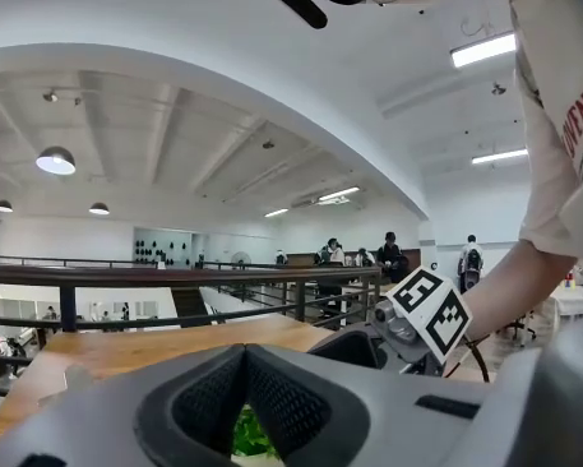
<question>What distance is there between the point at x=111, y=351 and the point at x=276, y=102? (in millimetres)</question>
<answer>about 1633 millimetres</answer>
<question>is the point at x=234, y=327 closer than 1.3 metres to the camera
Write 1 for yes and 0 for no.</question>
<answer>1</answer>
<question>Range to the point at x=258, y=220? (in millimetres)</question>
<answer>about 6503 millimetres</answer>
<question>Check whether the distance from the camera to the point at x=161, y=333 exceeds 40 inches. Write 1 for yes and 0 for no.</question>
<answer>0</answer>
